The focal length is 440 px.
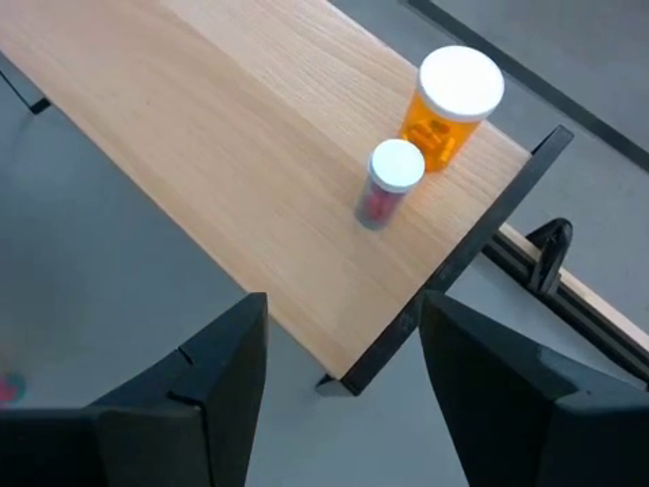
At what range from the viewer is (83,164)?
0.42 metres

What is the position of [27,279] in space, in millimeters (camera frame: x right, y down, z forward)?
(-265, 32, 383)

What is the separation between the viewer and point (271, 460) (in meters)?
0.35

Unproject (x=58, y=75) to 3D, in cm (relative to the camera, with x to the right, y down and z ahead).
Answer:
(-17.7, -11.2, 28.6)

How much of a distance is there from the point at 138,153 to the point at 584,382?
269mm

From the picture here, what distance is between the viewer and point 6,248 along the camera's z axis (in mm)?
391

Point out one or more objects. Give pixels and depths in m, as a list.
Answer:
- small pink bottle (395, 177): 0.212 m
- orange bottle (457, 95): 0.225 m

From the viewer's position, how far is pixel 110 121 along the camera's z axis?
0.910 ft

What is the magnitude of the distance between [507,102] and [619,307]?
76.2 cm

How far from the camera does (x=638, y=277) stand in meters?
1.35

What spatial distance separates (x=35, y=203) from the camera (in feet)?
1.34

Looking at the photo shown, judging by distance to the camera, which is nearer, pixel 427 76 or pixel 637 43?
pixel 427 76

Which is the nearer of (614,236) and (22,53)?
(22,53)

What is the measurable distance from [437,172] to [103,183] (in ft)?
1.04

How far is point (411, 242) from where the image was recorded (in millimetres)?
265

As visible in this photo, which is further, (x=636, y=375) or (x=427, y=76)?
(x=636, y=375)

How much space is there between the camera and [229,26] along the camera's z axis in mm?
311

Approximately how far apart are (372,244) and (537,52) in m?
1.74
